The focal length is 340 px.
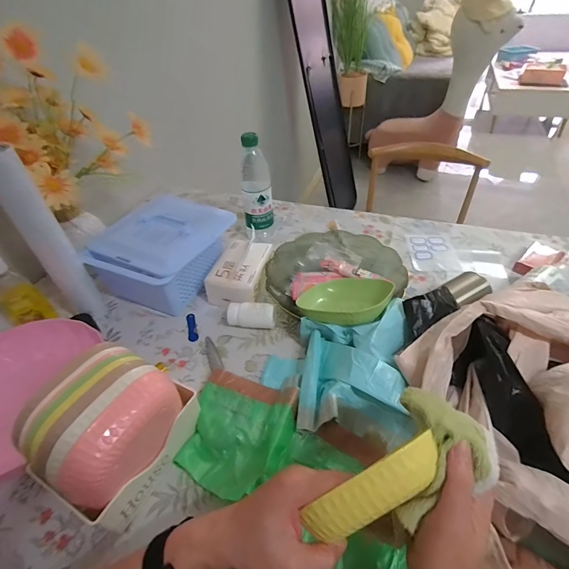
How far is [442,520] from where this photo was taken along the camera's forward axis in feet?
0.801

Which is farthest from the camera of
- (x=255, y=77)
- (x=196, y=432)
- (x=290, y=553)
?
(x=255, y=77)

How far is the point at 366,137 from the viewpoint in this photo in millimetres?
2579

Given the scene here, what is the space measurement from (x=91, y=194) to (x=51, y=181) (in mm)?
369

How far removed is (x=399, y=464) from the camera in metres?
0.241

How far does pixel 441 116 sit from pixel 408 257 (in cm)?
200.2

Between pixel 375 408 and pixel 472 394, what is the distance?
0.384 feet

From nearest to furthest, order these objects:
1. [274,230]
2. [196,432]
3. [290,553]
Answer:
[290,553]
[196,432]
[274,230]

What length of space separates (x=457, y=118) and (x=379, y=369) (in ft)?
7.640

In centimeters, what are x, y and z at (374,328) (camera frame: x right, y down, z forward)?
(12.5, 6.0, 46.9)

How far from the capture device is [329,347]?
1.659ft

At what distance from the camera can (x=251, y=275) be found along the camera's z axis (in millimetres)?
586

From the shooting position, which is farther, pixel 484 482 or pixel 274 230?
pixel 274 230

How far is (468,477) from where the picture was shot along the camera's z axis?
25.0cm

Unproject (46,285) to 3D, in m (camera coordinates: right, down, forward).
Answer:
(-0.532, 0.002, 0.757)

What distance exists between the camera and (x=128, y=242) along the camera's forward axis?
1.951 ft

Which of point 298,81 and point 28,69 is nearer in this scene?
point 28,69

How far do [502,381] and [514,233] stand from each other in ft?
1.567

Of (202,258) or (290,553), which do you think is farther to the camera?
(202,258)

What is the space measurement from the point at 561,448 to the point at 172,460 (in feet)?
1.365

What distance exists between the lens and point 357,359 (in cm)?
45.4

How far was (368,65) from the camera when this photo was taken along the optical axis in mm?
2330

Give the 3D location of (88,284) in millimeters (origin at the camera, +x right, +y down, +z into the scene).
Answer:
(-359, 0, 622)
